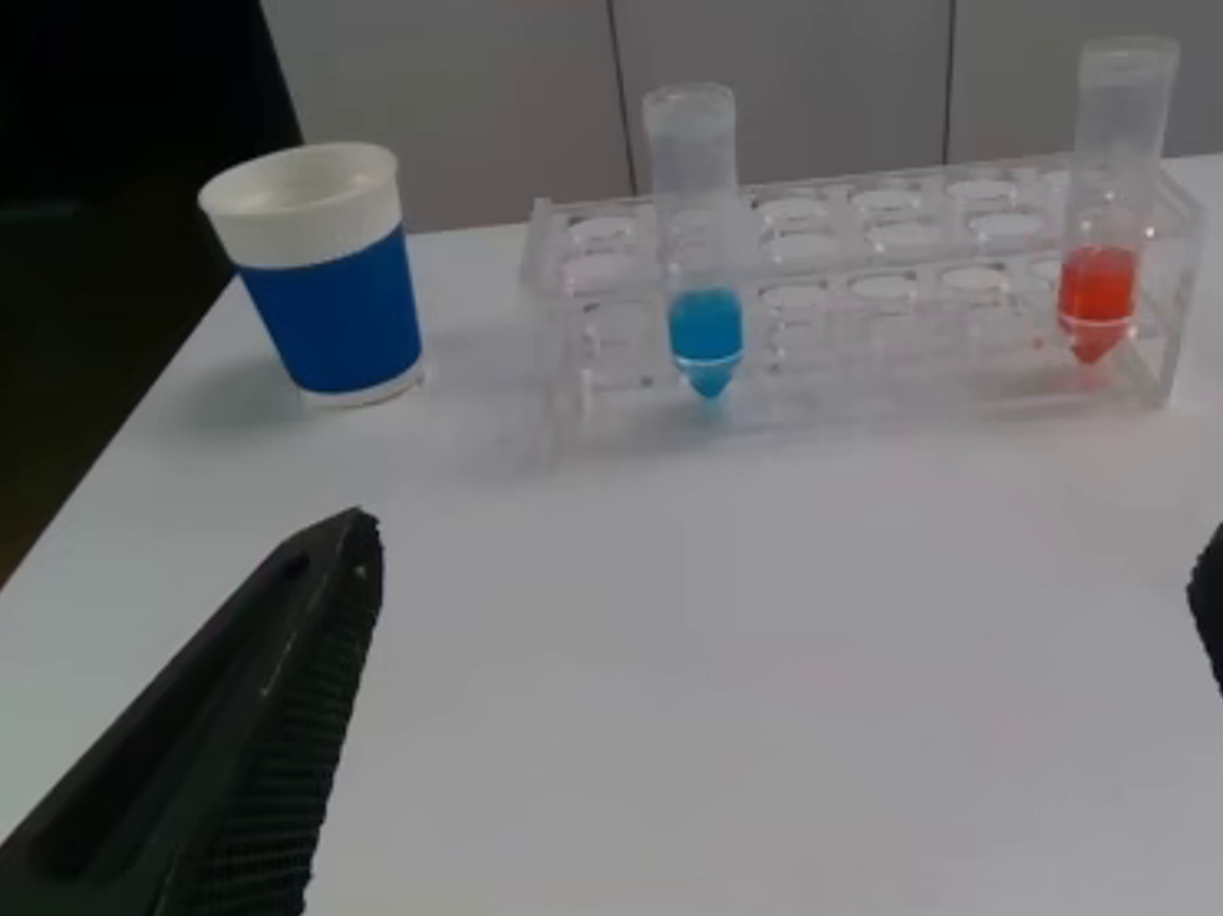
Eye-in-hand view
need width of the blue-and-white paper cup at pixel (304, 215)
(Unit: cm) around 6.3cm
